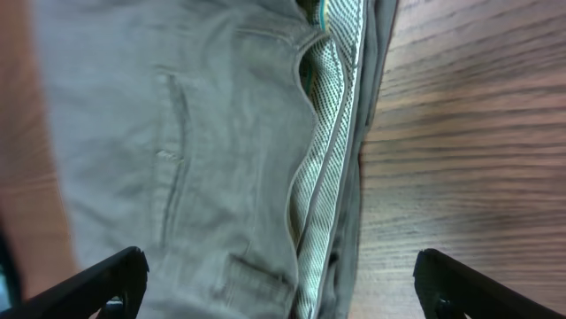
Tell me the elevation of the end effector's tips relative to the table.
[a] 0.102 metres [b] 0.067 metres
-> [a] 0.102 metres
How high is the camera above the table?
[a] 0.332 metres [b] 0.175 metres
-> [b] 0.175 metres
